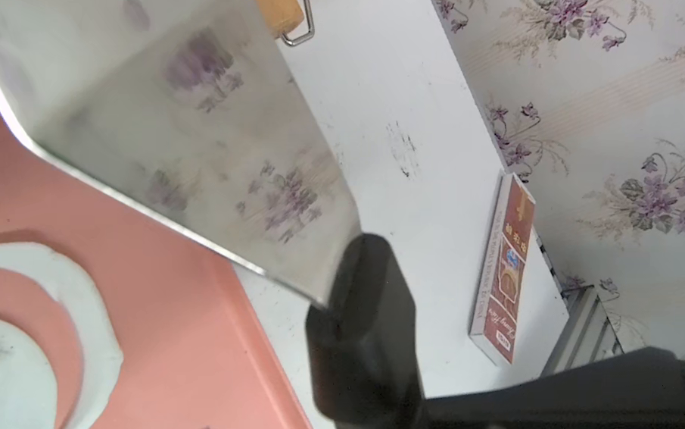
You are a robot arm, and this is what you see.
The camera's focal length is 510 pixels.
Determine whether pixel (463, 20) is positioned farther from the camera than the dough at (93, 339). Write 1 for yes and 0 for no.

1

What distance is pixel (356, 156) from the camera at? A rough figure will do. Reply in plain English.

40 centimeters from the camera.

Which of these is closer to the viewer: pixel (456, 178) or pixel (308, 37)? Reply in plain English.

Pixel (308, 37) is nearer.

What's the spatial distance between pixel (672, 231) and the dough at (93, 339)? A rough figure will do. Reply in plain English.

About 60 centimeters, straight-line.

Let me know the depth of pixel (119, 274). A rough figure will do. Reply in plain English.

It's roughly 26 centimeters from the lens.

